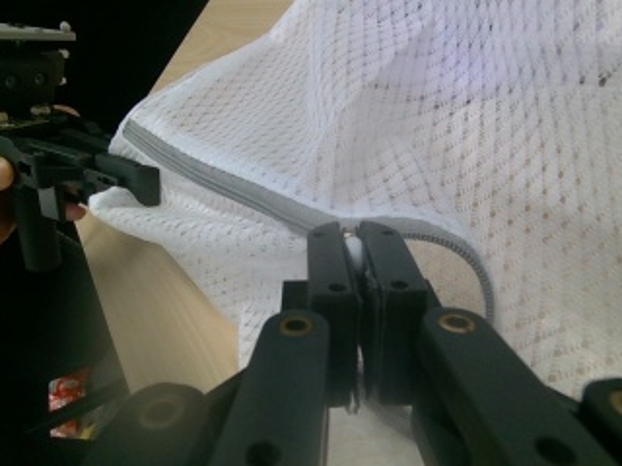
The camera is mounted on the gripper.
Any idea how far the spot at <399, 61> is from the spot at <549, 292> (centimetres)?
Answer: 12.2 centimetres
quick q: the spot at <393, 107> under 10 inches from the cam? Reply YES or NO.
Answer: YES
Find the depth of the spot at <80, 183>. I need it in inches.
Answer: 9.0 inches
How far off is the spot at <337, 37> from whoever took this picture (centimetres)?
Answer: 22.6 centimetres
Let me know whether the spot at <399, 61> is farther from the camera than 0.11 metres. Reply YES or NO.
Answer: YES
